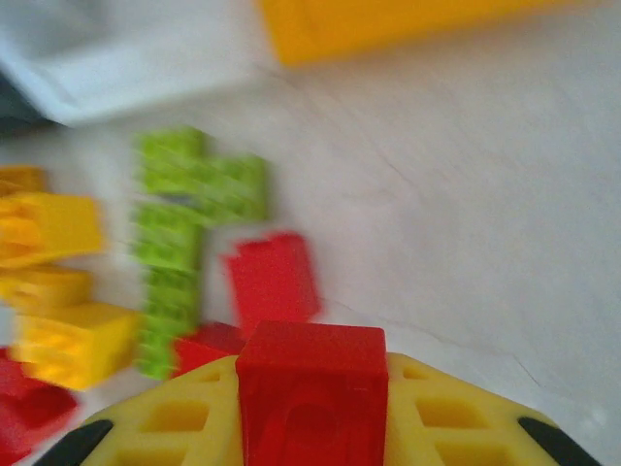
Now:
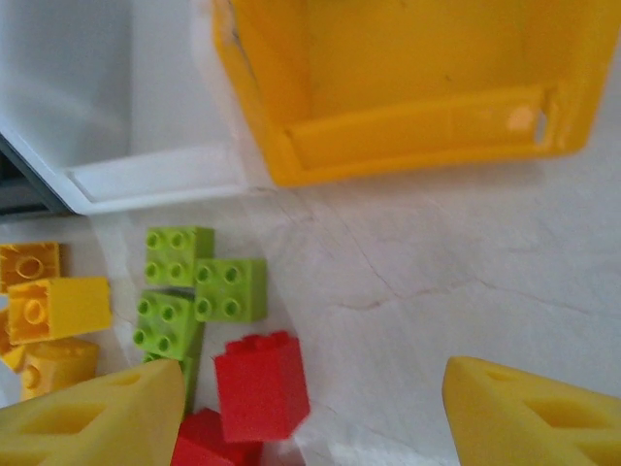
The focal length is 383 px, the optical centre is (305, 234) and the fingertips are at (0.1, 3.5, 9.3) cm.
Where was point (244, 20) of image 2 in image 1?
out of view
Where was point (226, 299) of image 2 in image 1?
[232, 199]
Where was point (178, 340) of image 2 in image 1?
[183, 249]
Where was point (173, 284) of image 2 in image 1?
[171, 191]
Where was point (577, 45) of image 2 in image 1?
out of view
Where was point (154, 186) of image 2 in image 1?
[139, 76]
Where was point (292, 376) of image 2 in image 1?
[304, 272]
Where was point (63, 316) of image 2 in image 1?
[52, 234]
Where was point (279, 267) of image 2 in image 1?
[283, 164]
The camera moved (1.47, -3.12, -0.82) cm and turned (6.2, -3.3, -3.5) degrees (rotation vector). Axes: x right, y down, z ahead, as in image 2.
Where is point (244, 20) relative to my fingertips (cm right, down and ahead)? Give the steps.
Match in image 1: out of view, so can't triangulate
Estimated depth: about 13.1 cm
Right of the camera = (x - centre x) * depth / focal length = (244 - 305) * 13.1 / 383 = -2.1 cm
Down from the camera = (y - centre y) * depth / focal length = (20 - 234) * 13.1 / 383 = -7.3 cm
Offset = (right, down, depth) - fingertips = (-2.1, -7.3, 13.1) - (0.1, 3.5, 9.3) = (-2.2, -10.8, 3.8) cm
Between the fingers? no
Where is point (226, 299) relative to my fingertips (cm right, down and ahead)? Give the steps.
Match in image 1: (232, 199)
Lens distortion: small
Corrected for the turn = (232, 199) rotated by (-6.2, 3.3, 3.5) degrees = (256, 237)
Shift in y = 237 - 299 = -62 px
Pixels from centre = 237 - 234 = 3 px
Depth = (focal length * move down - pixels from centre * move ahead) / shift = (383 * (-3.12) - 3 * (-0.82)) / (-62) = (-1194.96 - (-2.46)) / (-62) = -1192.5 / (-62) = 19.2 cm
Right of the camera = (x - centre x) * depth / focal length = (226 - 305) * 19.2 / 383 = -4.0 cm
Down from the camera = (y - centre y) * depth / focal length = (299 - 234) * 19.2 / 383 = 3.3 cm
Offset = (right, down, depth) - fingertips = (-4.0, 3.3, 19.2) - (0.1, 3.5, 9.3) = (-4.1, -0.2, 9.9) cm
Between the fingers? no
